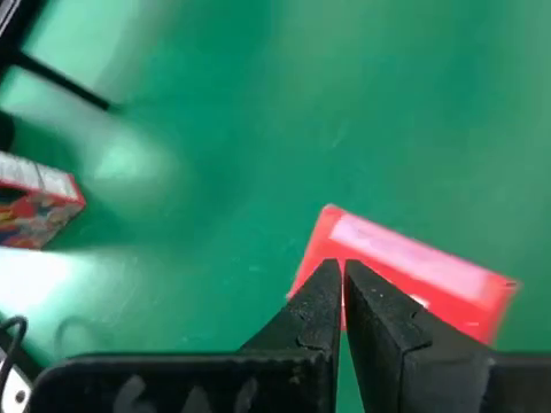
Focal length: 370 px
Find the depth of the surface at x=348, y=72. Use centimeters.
29.6 cm
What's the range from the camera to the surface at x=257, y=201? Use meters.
0.302 m
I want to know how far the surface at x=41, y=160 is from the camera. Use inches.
16.2 in
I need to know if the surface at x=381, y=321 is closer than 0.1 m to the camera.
Yes
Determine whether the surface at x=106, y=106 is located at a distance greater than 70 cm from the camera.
No
